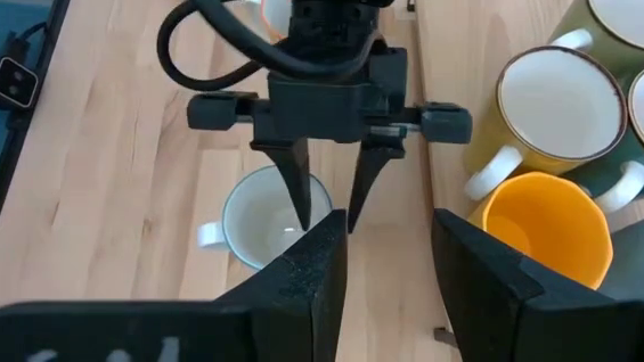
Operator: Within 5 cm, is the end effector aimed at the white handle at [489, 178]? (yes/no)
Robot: no
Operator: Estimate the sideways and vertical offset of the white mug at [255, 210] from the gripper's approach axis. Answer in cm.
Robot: left 9.7; down 9.4
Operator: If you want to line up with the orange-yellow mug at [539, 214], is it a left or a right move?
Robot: right
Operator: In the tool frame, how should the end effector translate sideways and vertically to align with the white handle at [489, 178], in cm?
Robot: right 8.3; down 4.9
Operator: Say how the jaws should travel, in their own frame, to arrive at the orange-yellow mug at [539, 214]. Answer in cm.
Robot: right 14.0; down 9.4; forward 17.5
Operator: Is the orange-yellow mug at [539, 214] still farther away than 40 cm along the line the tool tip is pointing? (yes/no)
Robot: no
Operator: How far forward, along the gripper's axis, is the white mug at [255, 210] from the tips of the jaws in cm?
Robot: 18.2
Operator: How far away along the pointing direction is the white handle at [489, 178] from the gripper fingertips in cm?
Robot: 14.6
